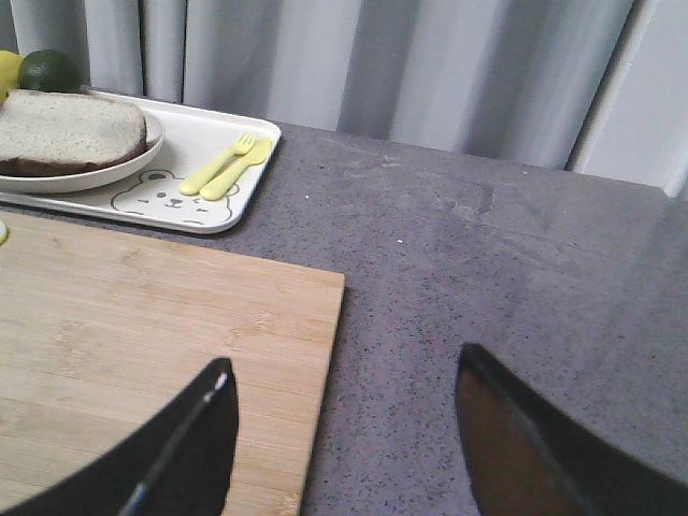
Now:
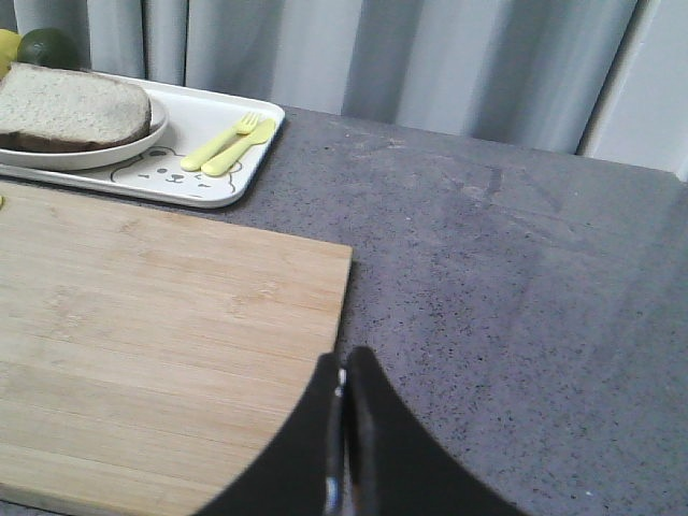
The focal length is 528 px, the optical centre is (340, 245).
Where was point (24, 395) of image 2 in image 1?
[33, 433]
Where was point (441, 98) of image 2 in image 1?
[434, 114]
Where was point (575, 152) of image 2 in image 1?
[565, 167]
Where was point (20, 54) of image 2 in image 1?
[21, 76]
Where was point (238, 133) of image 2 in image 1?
[235, 154]
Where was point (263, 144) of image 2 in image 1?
[260, 165]
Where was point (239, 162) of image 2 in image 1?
[236, 185]
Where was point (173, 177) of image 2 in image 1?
[172, 202]
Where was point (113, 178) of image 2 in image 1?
[113, 205]
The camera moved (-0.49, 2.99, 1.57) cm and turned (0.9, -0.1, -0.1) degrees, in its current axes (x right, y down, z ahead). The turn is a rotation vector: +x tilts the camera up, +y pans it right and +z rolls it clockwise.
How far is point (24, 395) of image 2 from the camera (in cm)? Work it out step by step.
Same point in image 1: (33, 433)
Lens distortion: small
With the camera's turn undone = (33, 433) rotated by (-0.9, 0.1, 0.1) degrees = (32, 442)
Shift in y = 442 - 395 = 47 px
Pixels from centre = 442 - 245 = 197 px
Depth = (focal length * move down - pixels from centre * move ahead) / shift = (528 * 2.99 - 197 * 1.57) / 47 = (1578.72 - 309.29) / 47 = 1269.43 / 47 = 27.0 cm
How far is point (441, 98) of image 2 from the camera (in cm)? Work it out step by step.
Same point in image 1: (434, 114)
Lens distortion: small
With the camera's turn undone = (434, 114) rotated by (-0.9, 0.1, 0.1) degrees = (435, 123)
Shift in y = 123 - 98 = 25 px
Pixels from centre = 123 - 245 = -122 px
Depth = (focal length * move down - pixels from centre * move ahead) / shift = (528 * 2.99 - (-122) * 1.57) / 25 = (1578.72 - (-191.54)) / 25 = 1770.26 / 25 = 70.8 cm
